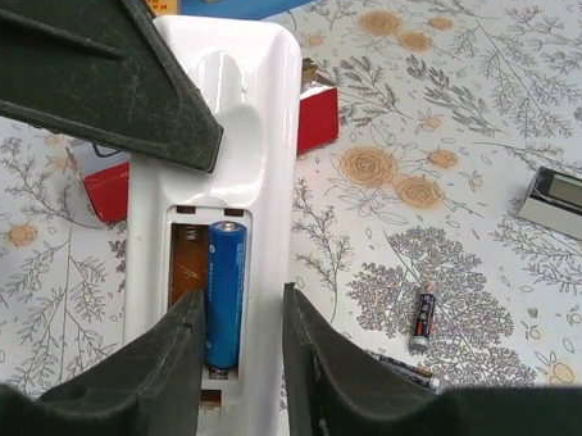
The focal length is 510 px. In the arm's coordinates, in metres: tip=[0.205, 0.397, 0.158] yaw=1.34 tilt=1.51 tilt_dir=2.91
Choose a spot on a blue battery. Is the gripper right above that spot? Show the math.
Blue battery: pixel (227, 236)
Going straight down, the gripper lands at: (244, 301)
Gap right in the picture ≈ -0.003 m
Gap up in the picture ≈ 0.008 m
Picture right, in the arm's axes = (cos(yaw), sin(yaw)) = (cos(1.34), sin(1.34)) = (0.229, 0.973)
Picture up, in the arm's axes = (-sin(yaw), cos(yaw)) = (-0.973, 0.229)
Move = gap right · picture right + gap up · picture up = -0.003 · (0.229, 0.973) + 0.008 · (-0.973, 0.229) = (-0.008, -0.001) m
New position = tip + move = (0.205, 0.397) + (-0.008, -0.001) = (0.197, 0.396) m
Length of the move = √((-0.008)² + (-0.001)²) = 0.008 m
Lined up (within 0.02 m)? 0.008 < 0.02, so yes
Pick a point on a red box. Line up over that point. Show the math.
Red box: pixel (101, 167)
Going straight down, the gripper lands at: (244, 301)
Gap right in the picture ≈ -0.096 m
Gap up in the picture ≈ 0.151 m
Picture right, in the arm's axes = (cos(yaw), sin(yaw)) = (cos(1.34), sin(1.34)) = (0.229, 0.973)
Picture up, in the arm's axes = (-sin(yaw), cos(yaw)) = (-0.973, 0.229)
Move = gap right · picture right + gap up · picture up = -0.096 · (0.229, 0.973) + 0.151 · (-0.973, 0.229) = (-0.169, -0.059) m
New position = tip + move = (0.205, 0.397) + (-0.169, -0.059) = (0.036, 0.338) m
Length of the move = √((-0.169)² + (-0.059)²) = 0.179 m
Lined up already (within 0.02 m)? 0.179 ≥ 0.02, so no
